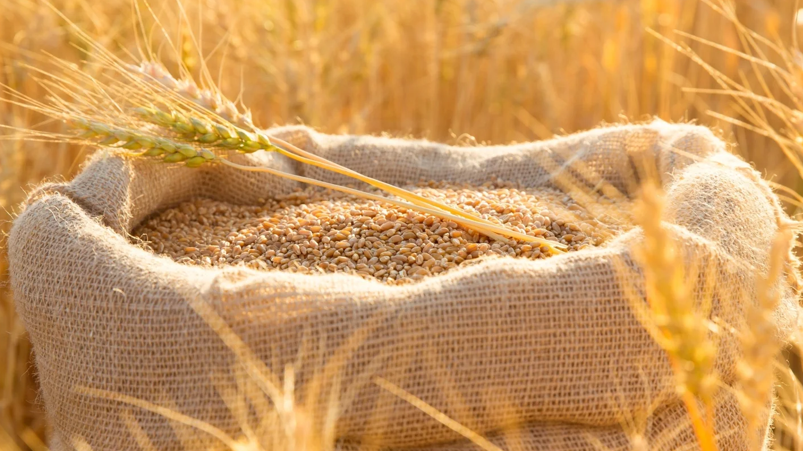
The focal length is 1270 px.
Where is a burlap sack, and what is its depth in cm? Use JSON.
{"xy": [411, 339], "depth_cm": 47.0}
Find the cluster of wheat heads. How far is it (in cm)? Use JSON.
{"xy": [196, 132], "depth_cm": 54.9}
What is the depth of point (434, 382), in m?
0.47
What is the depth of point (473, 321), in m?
0.47
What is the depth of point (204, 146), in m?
0.56
